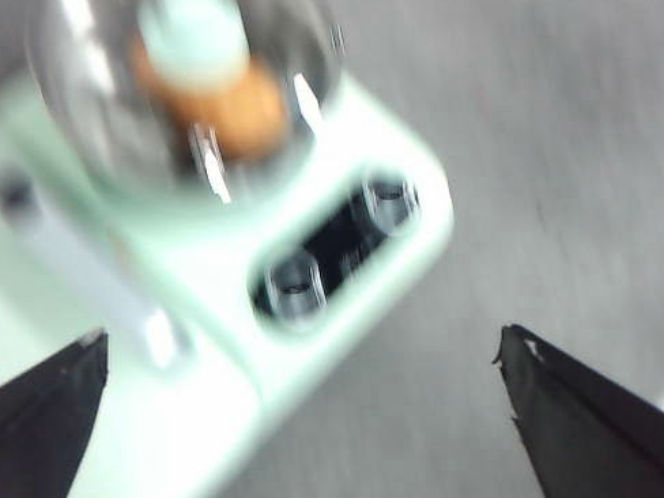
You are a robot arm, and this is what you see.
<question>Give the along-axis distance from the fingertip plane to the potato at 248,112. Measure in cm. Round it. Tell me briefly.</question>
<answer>The gripper's remaining advance to be level with the potato at 248,112 is 22 centimeters.</answer>
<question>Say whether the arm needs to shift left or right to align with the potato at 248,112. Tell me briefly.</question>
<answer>Relative to the gripper, the potato at 248,112 is on the left.</answer>
